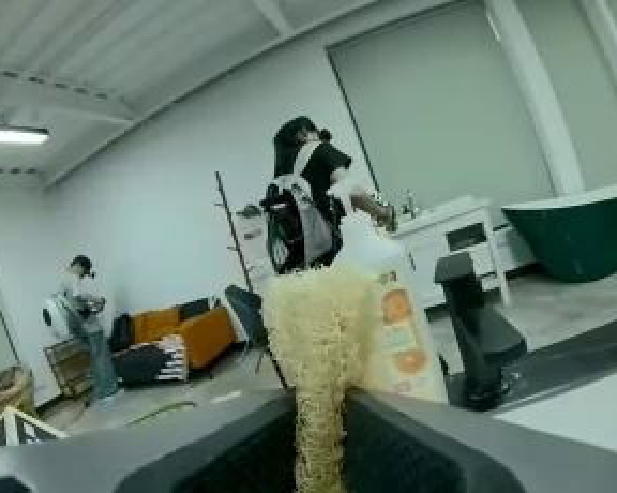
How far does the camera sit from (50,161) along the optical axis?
361.0 centimetres

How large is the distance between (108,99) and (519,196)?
4.147m

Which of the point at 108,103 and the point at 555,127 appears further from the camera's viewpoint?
the point at 108,103

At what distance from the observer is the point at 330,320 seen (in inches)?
4.15

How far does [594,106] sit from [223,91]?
11.855 ft

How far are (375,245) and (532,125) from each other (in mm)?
3056

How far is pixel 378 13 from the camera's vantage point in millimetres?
2599

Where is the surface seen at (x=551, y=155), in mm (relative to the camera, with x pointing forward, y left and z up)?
(2329, -2116, 786)

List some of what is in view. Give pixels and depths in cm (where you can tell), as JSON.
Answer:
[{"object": "dark green bathtub", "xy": [596, 228], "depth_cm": 175.9}, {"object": "orange sofa", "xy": [176, 324]}, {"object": "scrubber", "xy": [322, 365], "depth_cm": 10.3}]

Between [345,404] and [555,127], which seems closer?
[345,404]

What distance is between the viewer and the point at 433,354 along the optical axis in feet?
1.169

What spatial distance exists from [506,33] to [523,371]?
3.172 meters

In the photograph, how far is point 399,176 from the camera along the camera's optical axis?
2.838 m

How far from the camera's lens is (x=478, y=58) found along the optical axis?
248.3cm

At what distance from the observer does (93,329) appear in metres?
3.052

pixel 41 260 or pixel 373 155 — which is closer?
pixel 373 155

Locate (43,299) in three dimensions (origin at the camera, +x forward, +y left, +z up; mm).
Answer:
(3547, 3414, -699)

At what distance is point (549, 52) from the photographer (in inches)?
87.68
